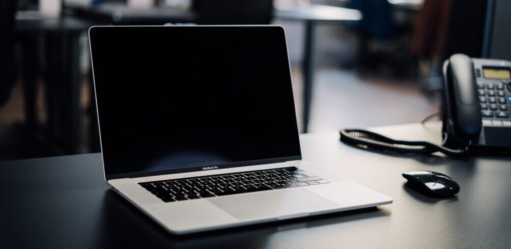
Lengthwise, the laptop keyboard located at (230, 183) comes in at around 0.27m.
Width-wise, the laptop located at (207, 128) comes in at 0.34m.
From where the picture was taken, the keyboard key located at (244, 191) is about 1.29m away.
